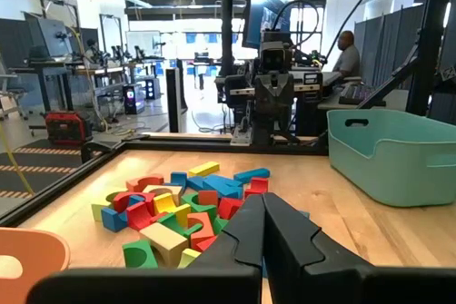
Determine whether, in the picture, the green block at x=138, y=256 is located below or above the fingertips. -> below
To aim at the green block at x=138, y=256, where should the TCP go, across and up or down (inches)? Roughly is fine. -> 5 in left, 7 in down
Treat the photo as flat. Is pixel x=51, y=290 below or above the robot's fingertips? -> below
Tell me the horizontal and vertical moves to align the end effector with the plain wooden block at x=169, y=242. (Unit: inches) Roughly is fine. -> 3 in left, 6 in down
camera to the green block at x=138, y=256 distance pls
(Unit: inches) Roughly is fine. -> 13 in
